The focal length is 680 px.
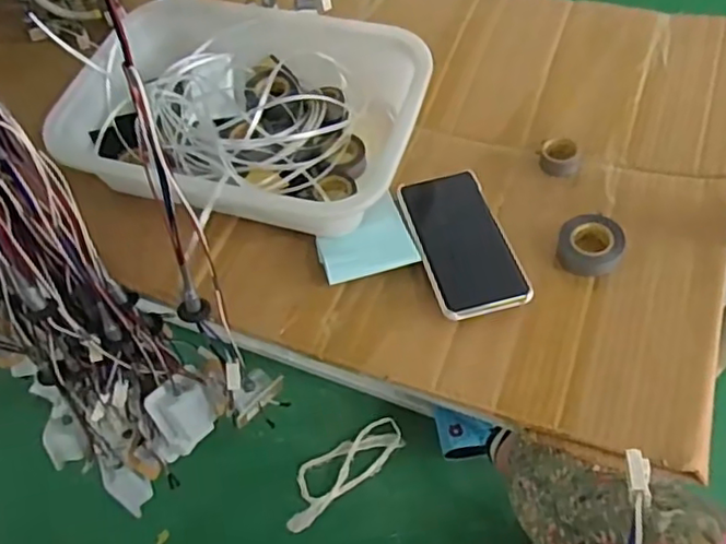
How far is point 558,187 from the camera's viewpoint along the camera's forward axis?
65.5 cm

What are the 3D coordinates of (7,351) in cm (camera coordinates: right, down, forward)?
(-38.1, 8.5, 72.8)

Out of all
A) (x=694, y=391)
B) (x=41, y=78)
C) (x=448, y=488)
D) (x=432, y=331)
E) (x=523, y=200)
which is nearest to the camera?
(x=694, y=391)

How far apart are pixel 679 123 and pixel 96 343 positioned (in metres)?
0.60

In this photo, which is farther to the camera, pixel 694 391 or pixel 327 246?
pixel 327 246

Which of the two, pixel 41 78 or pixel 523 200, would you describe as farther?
pixel 41 78

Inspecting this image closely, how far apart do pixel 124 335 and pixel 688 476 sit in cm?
49.4

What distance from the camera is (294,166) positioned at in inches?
25.11

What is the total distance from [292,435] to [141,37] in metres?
0.68

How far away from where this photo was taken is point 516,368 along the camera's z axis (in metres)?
0.55

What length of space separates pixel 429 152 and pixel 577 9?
0.26 meters

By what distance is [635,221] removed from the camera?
605mm

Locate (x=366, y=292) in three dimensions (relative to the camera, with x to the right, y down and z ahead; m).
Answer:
(0.003, 0.018, 0.604)

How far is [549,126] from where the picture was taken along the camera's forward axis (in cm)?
69.6

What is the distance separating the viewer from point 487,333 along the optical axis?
22.48 inches

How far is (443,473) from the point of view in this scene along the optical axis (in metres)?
1.09

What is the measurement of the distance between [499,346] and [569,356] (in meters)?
0.06

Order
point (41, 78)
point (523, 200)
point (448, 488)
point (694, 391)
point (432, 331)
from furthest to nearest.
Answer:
point (448, 488) > point (41, 78) > point (523, 200) > point (432, 331) > point (694, 391)

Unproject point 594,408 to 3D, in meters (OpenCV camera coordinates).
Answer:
(0.178, 0.105, 0.522)

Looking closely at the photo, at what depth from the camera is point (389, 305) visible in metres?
0.60

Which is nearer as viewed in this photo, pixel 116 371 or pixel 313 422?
pixel 116 371

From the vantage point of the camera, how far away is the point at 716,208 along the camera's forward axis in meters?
0.59

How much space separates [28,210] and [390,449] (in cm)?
76.1
